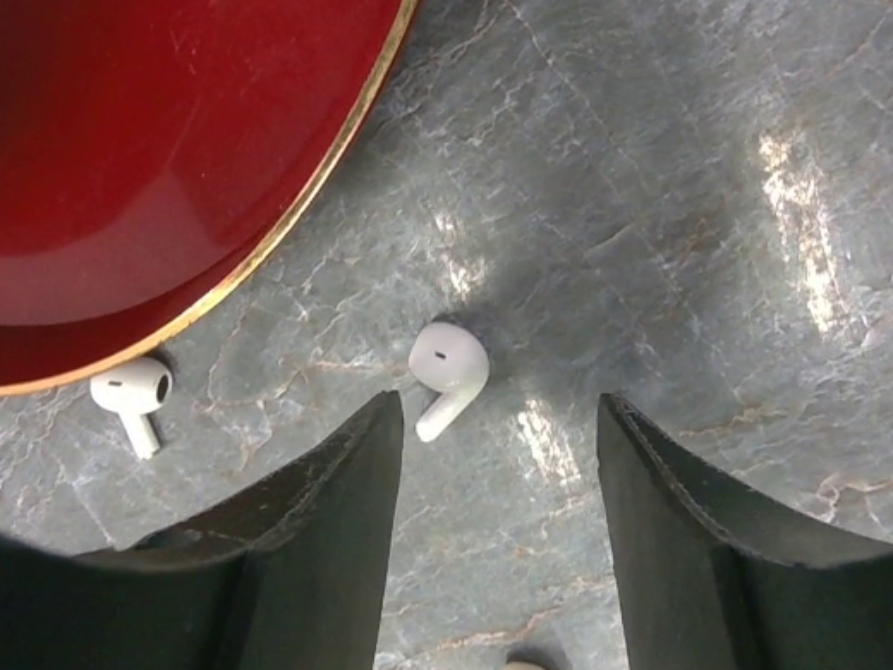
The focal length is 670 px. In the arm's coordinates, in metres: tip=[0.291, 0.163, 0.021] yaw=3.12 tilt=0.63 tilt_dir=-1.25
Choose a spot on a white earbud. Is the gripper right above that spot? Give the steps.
White earbud: at (447, 370)
Where the gripper would land: (511, 391)
Error right in the picture ≈ -0.014 m
Error up in the picture ≈ 0.007 m
Picture right, in the arm's axes = (cos(yaw), sin(yaw)) = (cos(3.12), sin(3.12)) = (-1.000, 0.022)
Picture up, in the arm's axes = (-sin(yaw), cos(yaw)) = (-0.022, -1.000)
Move = error right * picture right + error up * picture up = -0.014 * (-1.000, 0.022) + 0.007 * (-0.022, -1.000) = (0.014, -0.007) m
New position = tip + move = (0.291, 0.163) + (0.014, -0.007) = (0.305, 0.156) m
Length of the move = sqrt(0.014^2 + (-0.007)^2) = 0.016 m
Lined up (within 0.02 m)? 0.016 < 0.02, so yes
